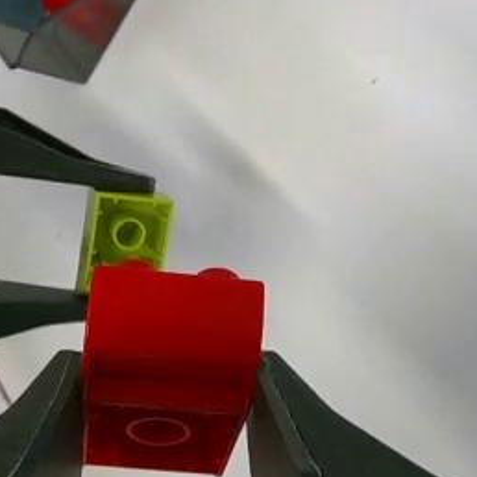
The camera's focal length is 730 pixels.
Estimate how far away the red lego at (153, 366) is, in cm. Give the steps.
Actual size ≈ 3.1 cm
Opposite edges: (81, 361), (255, 375)
Size in the image = √((255 − 81)² + (375 − 361)²) = 175 px
Distance = focal length × actual size / size in the image = 730 × 3.1 / 175 = 12.9 cm
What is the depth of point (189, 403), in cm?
13.3
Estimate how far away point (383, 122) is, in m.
0.373
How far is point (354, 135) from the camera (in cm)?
38.5
